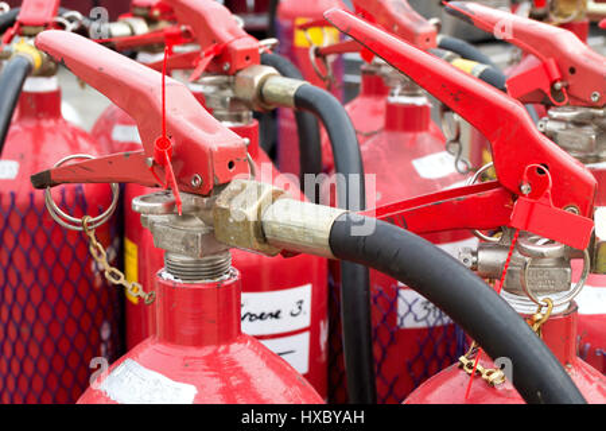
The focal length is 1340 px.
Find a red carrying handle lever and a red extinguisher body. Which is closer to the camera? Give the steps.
Red carrying handle lever: at (500, 134), depth ≈ 89.0 cm
Red extinguisher body: at (395, 302), depth ≈ 136.6 cm
Compare the depths: 89.0 < 136.6
Closer to the camera: red carrying handle lever
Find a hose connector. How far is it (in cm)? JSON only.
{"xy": [272, 220], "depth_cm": 83.8}
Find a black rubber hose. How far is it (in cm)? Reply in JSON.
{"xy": [349, 271], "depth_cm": 113.2}
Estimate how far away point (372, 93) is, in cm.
180.7
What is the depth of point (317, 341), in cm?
135.6
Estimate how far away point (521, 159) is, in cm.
88.7
